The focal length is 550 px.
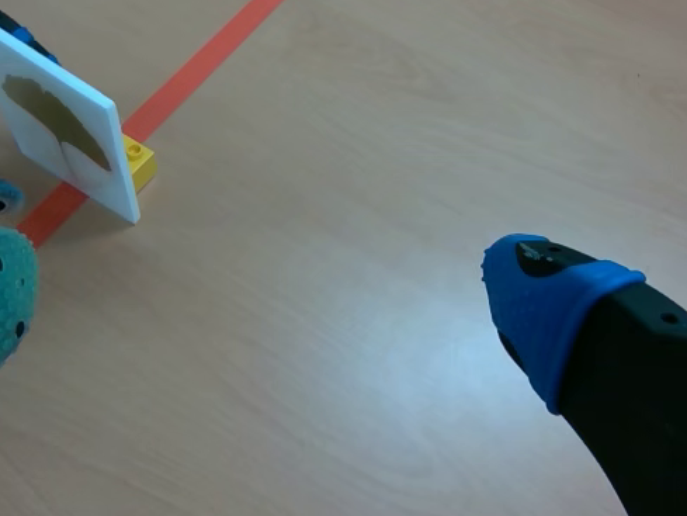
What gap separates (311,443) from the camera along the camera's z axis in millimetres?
284

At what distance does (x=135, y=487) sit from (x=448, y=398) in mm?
167

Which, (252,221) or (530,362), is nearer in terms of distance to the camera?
(530,362)

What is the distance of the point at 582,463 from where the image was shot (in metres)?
0.303

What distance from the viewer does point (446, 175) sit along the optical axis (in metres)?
0.373

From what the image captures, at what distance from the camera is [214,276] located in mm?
314

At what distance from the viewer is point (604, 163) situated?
0.400m

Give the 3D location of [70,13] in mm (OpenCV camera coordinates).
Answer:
(-200, -180, 384)

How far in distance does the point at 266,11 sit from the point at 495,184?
21.7cm

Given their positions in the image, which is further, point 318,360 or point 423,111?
point 423,111

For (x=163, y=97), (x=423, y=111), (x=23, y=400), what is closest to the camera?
(x=23, y=400)

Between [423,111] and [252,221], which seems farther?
[423,111]

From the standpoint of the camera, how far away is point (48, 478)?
255 mm

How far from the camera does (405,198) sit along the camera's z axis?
35.9cm

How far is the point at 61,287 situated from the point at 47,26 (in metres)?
0.207

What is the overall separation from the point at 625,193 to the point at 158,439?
34.1cm

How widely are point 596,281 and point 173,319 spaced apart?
0.829 ft

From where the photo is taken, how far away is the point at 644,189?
1.299 ft

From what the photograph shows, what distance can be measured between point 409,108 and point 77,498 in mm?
313

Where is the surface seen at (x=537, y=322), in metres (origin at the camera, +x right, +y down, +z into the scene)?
(0.033, 0.011, 0.097)

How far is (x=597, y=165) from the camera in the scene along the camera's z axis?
39.8 centimetres

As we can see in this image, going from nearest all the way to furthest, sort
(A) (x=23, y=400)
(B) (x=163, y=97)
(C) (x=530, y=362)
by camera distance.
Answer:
(C) (x=530, y=362)
(A) (x=23, y=400)
(B) (x=163, y=97)

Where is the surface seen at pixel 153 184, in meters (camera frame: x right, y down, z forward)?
(-0.117, -0.045, 0.333)
